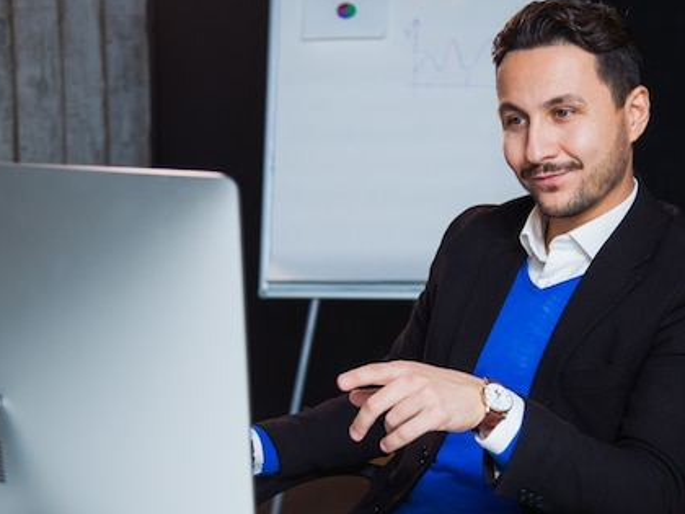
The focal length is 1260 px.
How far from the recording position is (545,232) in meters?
2.05

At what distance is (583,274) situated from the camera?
1940 millimetres

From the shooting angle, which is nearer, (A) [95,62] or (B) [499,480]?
(B) [499,480]

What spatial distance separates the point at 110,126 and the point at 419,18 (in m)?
1.42

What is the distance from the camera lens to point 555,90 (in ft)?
6.25

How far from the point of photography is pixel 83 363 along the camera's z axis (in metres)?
1.08

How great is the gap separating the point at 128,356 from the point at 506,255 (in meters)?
1.13

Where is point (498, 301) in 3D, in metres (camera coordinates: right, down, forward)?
(0.25, 0.07, 2.04)

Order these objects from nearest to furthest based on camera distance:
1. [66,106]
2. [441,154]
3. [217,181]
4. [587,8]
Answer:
[217,181] < [587,8] < [441,154] < [66,106]

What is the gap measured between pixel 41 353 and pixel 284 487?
90cm

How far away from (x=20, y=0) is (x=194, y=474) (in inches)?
118

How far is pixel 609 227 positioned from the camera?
195 cm

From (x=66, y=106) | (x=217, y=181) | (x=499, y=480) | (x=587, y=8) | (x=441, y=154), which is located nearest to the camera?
(x=217, y=181)

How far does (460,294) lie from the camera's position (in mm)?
2091

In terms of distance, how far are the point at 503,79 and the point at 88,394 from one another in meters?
1.08

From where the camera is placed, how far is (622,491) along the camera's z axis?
1.61 m

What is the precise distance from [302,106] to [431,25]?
0.42 meters

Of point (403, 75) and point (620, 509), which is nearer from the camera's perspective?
point (620, 509)

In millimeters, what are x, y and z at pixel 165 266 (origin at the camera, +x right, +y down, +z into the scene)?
(-143, 8, 1022)

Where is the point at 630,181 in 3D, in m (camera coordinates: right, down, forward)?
(0.46, -0.12, 1.99)

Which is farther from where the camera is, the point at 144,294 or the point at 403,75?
the point at 403,75

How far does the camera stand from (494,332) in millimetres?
2008

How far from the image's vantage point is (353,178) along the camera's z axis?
11.1ft
